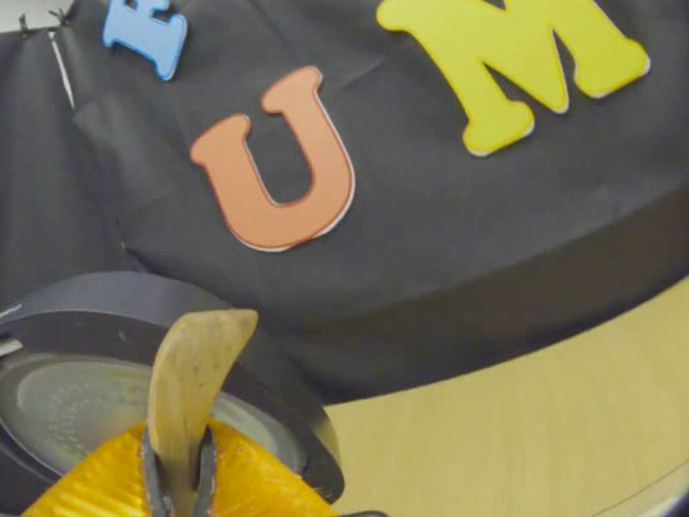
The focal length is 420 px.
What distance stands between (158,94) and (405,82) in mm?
597

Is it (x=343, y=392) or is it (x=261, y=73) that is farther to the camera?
(x=343, y=392)

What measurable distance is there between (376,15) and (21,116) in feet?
3.23

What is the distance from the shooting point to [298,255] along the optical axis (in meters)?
0.82

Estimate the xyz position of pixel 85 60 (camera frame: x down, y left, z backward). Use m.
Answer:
(-0.690, 0.692, -0.941)

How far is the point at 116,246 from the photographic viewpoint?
3.200 ft

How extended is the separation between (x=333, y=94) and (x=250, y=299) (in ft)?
1.65

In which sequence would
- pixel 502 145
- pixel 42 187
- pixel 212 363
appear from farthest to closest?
1. pixel 42 187
2. pixel 502 145
3. pixel 212 363

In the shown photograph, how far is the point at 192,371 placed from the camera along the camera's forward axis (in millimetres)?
111

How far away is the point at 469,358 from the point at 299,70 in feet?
2.16

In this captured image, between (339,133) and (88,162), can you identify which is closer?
(339,133)

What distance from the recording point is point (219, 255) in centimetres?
88.8

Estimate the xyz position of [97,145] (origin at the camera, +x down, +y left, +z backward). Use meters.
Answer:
(-0.362, 0.640, -0.954)

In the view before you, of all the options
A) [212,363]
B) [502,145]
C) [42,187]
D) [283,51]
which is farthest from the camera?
[42,187]

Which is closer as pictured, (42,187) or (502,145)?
(502,145)

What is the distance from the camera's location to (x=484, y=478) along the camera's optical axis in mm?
428

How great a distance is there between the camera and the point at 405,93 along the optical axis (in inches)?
25.56

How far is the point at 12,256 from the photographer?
0.77m

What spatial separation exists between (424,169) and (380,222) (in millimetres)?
129

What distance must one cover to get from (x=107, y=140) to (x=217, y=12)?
0.49 meters

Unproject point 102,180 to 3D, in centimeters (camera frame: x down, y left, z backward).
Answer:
(-25.0, 63.0, -97.0)

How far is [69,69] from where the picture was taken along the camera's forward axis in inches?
38.43

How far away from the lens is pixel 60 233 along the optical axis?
0.86 meters
